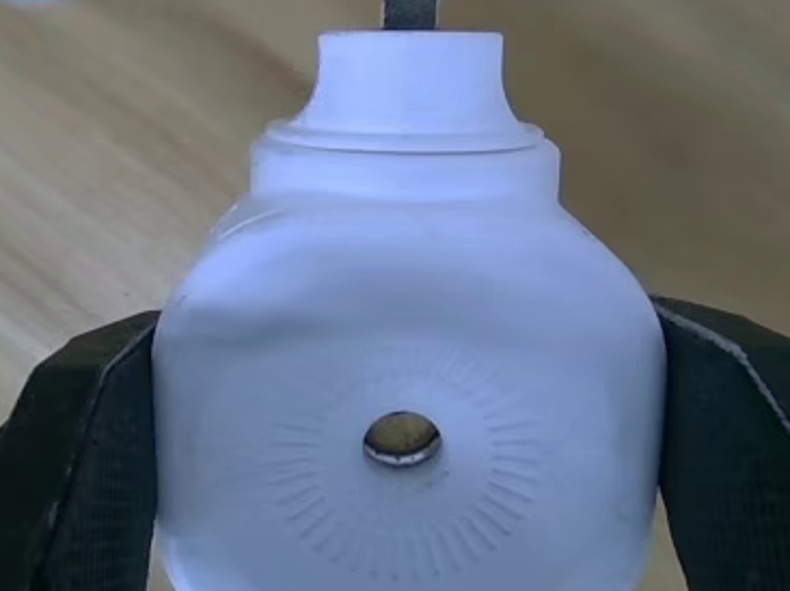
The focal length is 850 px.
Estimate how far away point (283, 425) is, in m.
0.09
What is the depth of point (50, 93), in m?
0.15
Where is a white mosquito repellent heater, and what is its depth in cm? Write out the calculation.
Position in the image: (404, 441)
Edge pixels: (188, 279), (633, 279)
Size in pixels = 633 - 188 = 445 px
Actual size ≈ 4.7 cm
Depth = focal length · actual size / size in pixels = 850 · 4.7 / 445 = 9.0 cm
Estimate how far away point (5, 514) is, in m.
0.06
